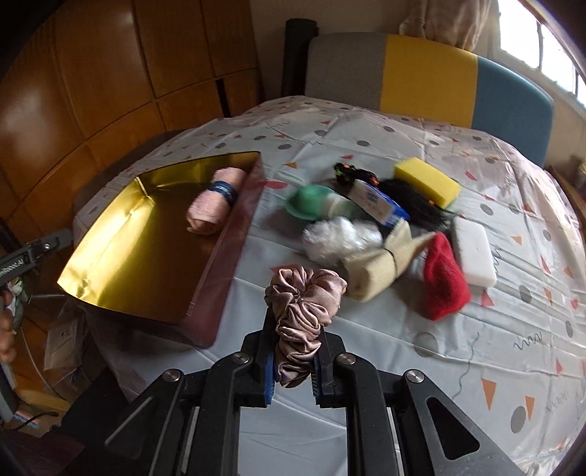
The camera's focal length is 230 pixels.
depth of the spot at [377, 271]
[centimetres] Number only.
17.9
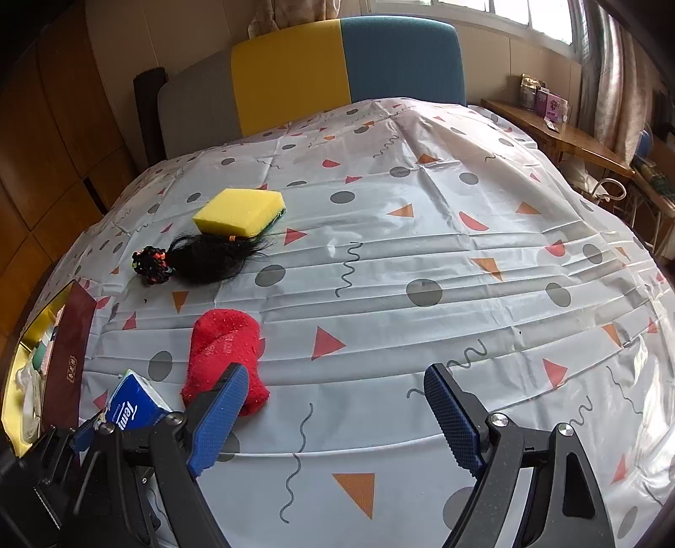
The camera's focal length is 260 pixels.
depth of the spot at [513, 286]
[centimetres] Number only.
19.5
